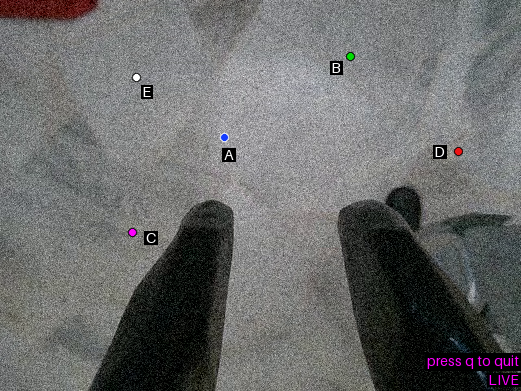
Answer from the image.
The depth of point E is 65.2 centimetres.
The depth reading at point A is 64.1 centimetres.
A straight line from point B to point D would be 26.4 centimetres long.
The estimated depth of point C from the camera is 69.0 centimetres.
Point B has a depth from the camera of 60.8 centimetres.
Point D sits 60.4 centimetres from the camera.
